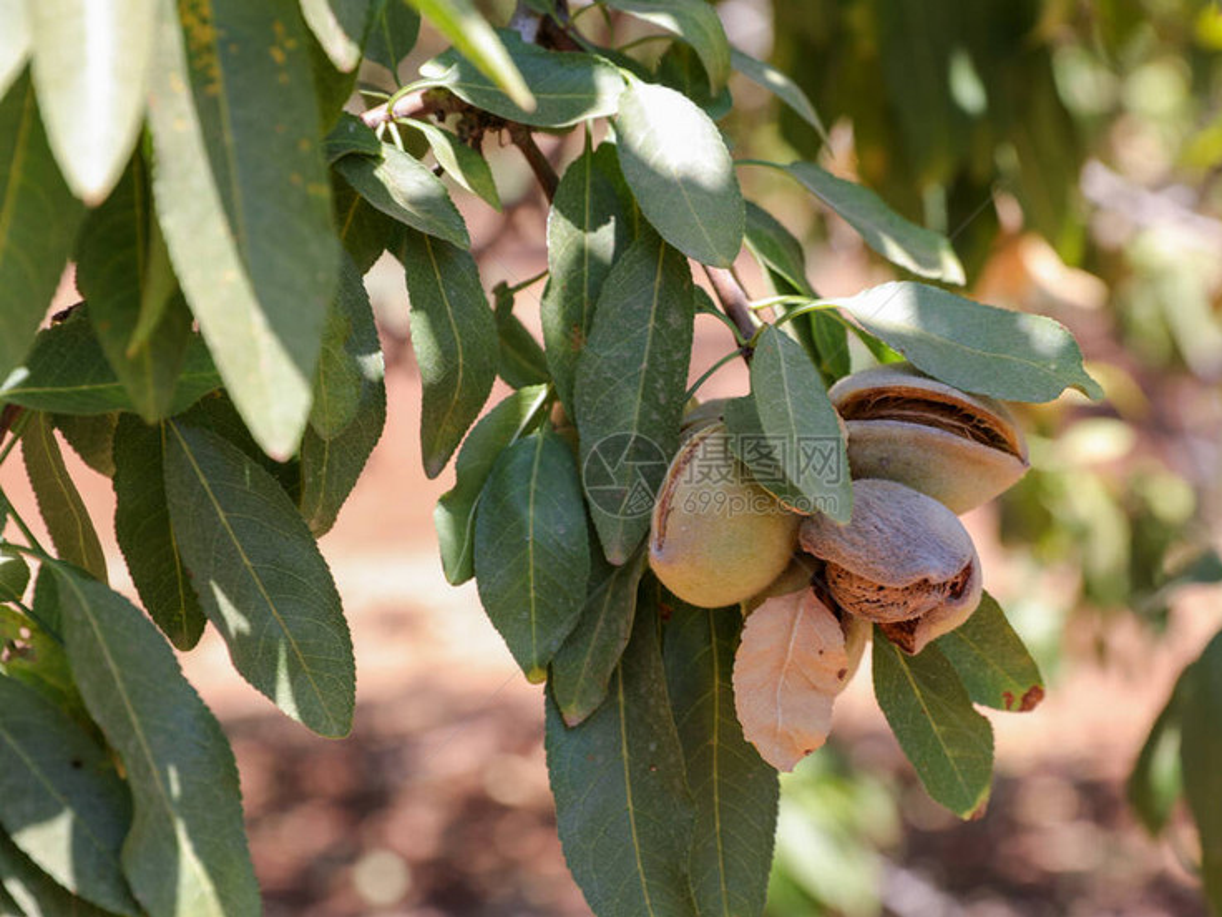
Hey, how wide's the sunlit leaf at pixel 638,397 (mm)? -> The sunlit leaf at pixel 638,397 is approximately 21mm in width.
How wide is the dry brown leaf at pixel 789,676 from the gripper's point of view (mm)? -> The physical width of the dry brown leaf at pixel 789,676 comes out to 20mm.
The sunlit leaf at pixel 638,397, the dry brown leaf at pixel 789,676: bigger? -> Going by longest dimension, the larger of the sunlit leaf at pixel 638,397 and the dry brown leaf at pixel 789,676 is the sunlit leaf.
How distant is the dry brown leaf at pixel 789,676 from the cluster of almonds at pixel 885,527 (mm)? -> The vector from the cluster of almonds at pixel 885,527 to the dry brown leaf at pixel 789,676 has a length of 33mm.
